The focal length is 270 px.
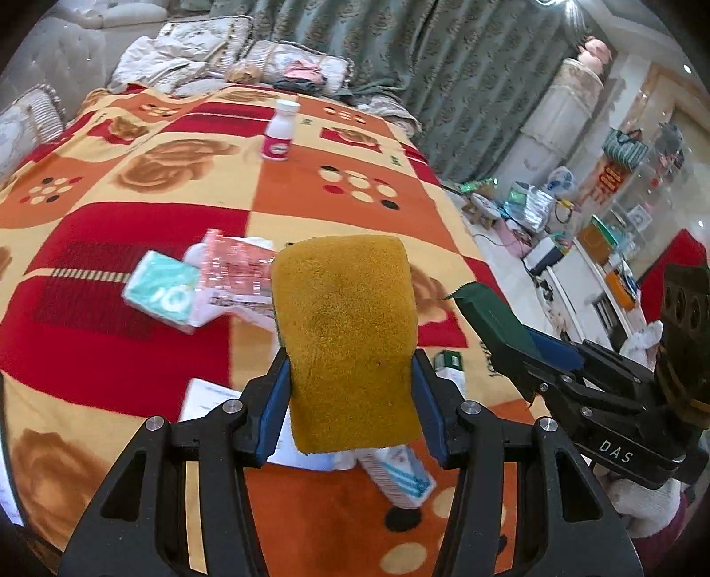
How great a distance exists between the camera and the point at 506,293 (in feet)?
4.648

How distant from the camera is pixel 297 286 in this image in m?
0.112

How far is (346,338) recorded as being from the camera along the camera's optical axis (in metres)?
0.111

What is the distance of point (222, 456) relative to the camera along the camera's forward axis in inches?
2.15

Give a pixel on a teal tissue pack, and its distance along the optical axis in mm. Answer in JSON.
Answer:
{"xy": [162, 298], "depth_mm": 186}

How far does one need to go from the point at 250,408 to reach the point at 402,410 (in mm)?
66

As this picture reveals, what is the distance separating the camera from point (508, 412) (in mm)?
264

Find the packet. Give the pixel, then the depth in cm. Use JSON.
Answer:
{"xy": [493, 320], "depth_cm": 15.6}

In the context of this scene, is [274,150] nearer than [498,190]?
Yes

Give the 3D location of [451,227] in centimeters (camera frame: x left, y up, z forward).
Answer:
(-19.4, 12.0, 49.5)

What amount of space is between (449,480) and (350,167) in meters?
0.526

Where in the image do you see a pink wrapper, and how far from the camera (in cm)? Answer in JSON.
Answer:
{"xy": [235, 271], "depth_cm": 20.1}

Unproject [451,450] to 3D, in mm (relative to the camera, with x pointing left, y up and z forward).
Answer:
(-28, -44, 63)

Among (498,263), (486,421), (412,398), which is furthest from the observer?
(498,263)

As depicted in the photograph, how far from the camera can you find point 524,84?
1458 millimetres

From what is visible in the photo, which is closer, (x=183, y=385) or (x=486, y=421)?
(x=486, y=421)

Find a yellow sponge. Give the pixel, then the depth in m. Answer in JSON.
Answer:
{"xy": [351, 337], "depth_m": 0.111}

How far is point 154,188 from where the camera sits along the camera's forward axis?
29.0cm

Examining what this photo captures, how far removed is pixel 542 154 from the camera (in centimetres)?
169.4

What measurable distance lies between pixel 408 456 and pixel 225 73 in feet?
5.600

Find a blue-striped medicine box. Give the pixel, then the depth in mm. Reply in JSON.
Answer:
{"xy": [400, 477], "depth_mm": 156}

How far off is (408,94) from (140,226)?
2023 mm
